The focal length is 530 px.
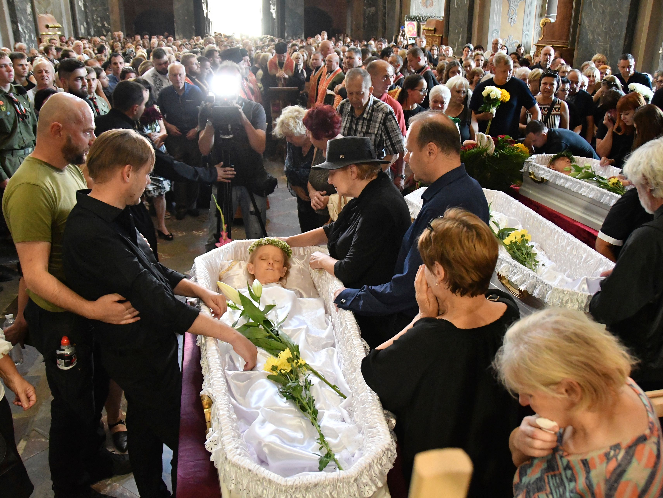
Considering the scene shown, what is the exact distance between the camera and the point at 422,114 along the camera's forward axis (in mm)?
2688

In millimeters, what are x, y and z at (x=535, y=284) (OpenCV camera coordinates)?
(1187, 206, 3036)

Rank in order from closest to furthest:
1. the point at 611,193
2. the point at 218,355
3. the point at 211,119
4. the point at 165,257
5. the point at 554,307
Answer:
the point at 554,307 < the point at 218,355 < the point at 611,193 < the point at 211,119 < the point at 165,257

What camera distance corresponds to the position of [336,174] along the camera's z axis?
9.27 feet

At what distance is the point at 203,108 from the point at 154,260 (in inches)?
106

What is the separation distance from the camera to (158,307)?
2.19 metres

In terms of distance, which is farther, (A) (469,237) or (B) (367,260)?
(B) (367,260)

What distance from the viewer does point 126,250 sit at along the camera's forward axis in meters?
2.16

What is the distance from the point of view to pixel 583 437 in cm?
135

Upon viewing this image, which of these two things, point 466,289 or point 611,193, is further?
point 611,193

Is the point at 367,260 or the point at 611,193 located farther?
the point at 611,193

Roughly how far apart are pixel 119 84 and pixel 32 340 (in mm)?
2265

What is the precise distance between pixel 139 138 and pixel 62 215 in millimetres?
577

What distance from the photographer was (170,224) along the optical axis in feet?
22.3

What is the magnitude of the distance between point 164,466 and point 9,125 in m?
4.17

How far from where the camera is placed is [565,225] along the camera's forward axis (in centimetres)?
434

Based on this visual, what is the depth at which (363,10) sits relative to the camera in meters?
28.0

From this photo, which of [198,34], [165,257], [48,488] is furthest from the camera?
[198,34]

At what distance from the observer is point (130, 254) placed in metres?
2.17

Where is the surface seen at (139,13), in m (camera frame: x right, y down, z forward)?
(-11.10, -13.63, 30.84)

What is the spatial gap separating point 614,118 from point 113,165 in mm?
4469

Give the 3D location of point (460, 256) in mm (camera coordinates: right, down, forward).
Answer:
(420, 24, 1708)

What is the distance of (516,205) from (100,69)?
21.2 feet
